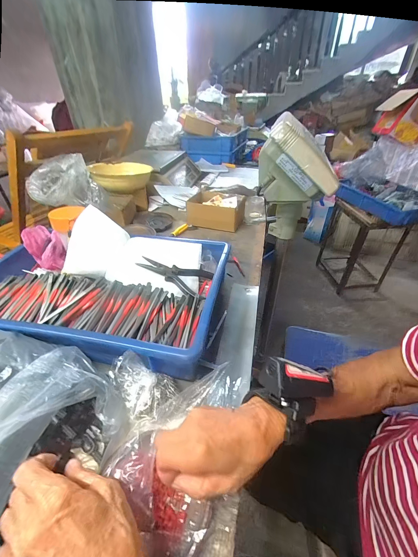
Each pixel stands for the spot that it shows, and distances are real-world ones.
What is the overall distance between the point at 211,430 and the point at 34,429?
18.0cm

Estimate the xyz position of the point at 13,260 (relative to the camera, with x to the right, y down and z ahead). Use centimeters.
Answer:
(-38.3, -3.4, 48.8)

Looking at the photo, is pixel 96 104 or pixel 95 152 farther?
pixel 96 104

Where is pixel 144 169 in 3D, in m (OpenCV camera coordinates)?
(-0.219, -0.370, 0.847)

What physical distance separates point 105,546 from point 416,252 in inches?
78.71

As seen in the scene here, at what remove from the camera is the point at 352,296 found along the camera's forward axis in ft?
4.62

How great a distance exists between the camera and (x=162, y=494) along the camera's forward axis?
0.24 meters

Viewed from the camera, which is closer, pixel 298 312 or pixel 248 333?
pixel 248 333

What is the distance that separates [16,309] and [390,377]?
53.3cm

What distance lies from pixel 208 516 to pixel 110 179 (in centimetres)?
76.2

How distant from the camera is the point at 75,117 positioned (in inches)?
47.32

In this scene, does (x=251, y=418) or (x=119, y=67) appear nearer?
(x=251, y=418)

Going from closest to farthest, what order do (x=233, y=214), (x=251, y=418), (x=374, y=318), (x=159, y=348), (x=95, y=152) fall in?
(x=251, y=418) → (x=159, y=348) → (x=233, y=214) → (x=95, y=152) → (x=374, y=318)

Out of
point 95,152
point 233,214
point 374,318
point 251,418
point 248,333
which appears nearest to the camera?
point 251,418

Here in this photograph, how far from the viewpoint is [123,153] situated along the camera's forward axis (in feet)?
3.53

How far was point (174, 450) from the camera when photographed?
0.721 ft

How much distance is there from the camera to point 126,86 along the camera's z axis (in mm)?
1049

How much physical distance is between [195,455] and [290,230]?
535 mm

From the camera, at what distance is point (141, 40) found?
3.128 feet

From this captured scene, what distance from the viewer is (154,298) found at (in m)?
0.39

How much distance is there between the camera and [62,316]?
0.37 meters

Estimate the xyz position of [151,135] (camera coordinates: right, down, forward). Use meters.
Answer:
(-0.286, -0.709, 1.234)

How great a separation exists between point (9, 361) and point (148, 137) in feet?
4.16
